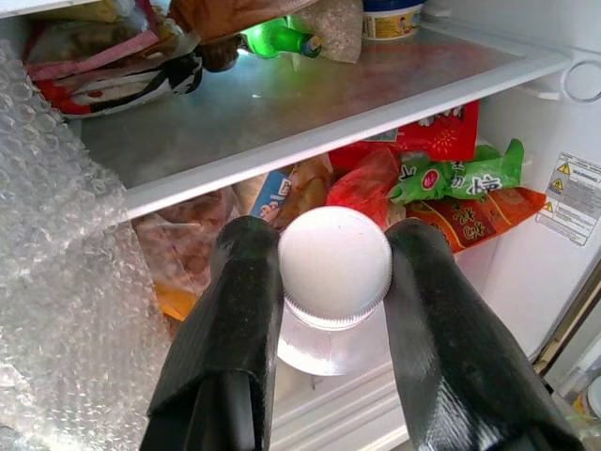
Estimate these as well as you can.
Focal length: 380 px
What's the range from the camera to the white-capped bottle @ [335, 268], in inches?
Approx. 3.5 inches

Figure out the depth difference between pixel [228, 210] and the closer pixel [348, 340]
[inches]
Approx. 12.0 inches

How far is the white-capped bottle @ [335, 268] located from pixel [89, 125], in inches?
Approx. 18.1 inches

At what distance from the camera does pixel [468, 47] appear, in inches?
Approx. 19.4 inches

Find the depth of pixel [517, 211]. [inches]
Approx. 20.5 inches

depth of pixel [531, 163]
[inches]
Approx. 20.3 inches

